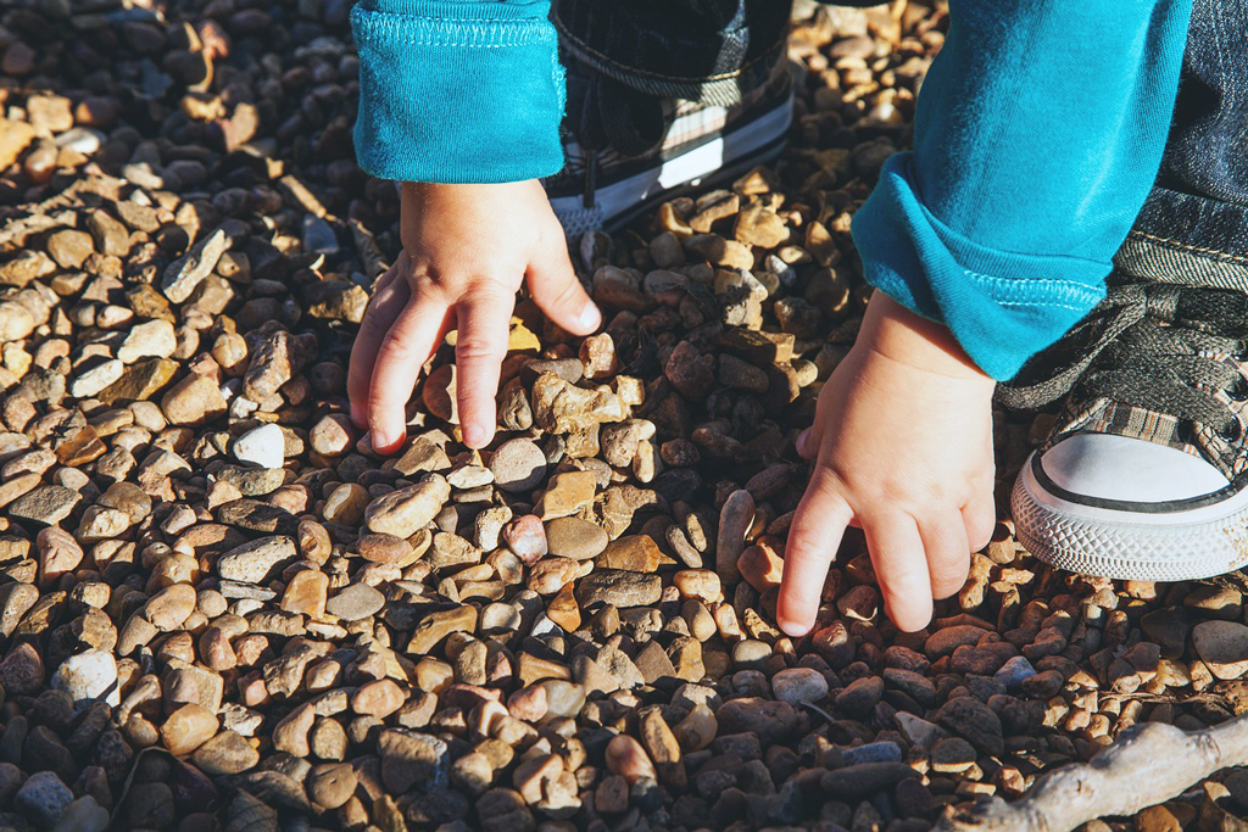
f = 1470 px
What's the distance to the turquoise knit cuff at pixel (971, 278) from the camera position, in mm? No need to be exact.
approx. 409 millimeters
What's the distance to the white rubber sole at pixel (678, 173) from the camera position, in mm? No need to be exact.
approx. 572 millimeters
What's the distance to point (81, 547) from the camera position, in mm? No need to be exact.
approx. 447 millimeters
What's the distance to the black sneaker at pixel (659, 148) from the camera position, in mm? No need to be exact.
approx. 567 millimeters
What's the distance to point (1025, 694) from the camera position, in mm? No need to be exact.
approx. 421 millimeters
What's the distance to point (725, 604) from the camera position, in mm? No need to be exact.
approx. 449 millimeters
